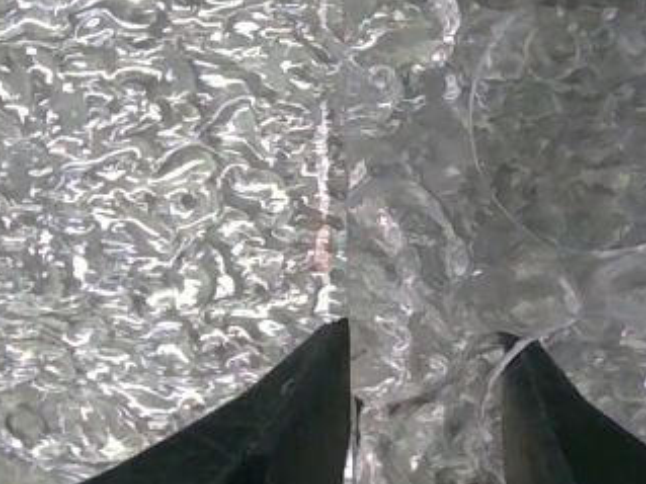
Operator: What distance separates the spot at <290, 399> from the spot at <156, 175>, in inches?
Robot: 3.9 inches.
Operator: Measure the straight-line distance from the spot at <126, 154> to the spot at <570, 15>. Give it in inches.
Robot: 4.3 inches.
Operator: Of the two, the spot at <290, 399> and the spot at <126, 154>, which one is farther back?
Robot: The spot at <126, 154>.
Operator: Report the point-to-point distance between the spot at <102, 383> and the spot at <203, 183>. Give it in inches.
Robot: 2.2 inches.
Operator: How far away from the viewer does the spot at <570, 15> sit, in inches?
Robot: 4.5 inches.
